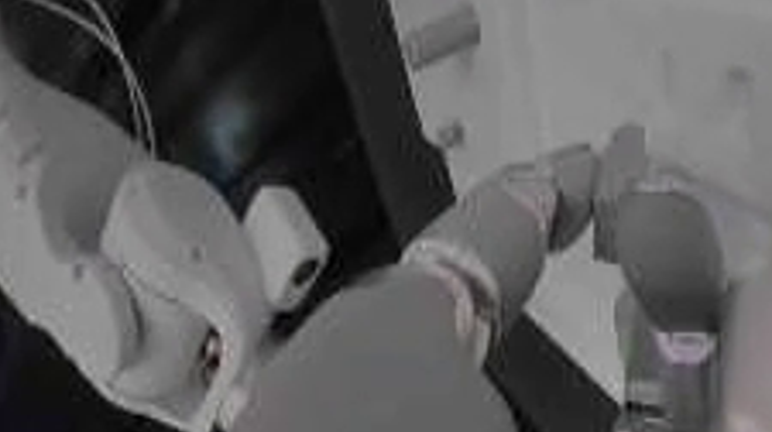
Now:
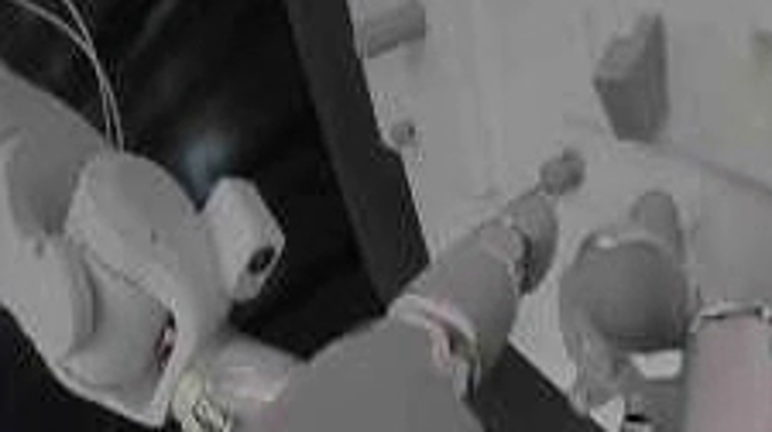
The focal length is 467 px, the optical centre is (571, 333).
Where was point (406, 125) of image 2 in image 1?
[453, 127]
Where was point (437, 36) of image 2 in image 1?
[490, 44]
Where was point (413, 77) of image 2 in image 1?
[463, 85]
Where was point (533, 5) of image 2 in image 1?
[602, 29]
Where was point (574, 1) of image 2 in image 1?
[651, 36]
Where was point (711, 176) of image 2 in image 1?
out of view
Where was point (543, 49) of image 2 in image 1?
[612, 77]
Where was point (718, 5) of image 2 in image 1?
out of view
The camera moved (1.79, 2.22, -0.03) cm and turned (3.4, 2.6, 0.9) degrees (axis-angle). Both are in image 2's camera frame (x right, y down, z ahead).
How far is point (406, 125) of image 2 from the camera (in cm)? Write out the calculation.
Match in image 1: (453, 127)
Lens distortion: too large to triangulate
Depth by eye: about 27.5 cm
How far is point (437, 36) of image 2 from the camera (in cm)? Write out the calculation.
Match in image 1: (490, 44)
Lens distortion: too large to triangulate
Depth by eye: about 21.3 cm
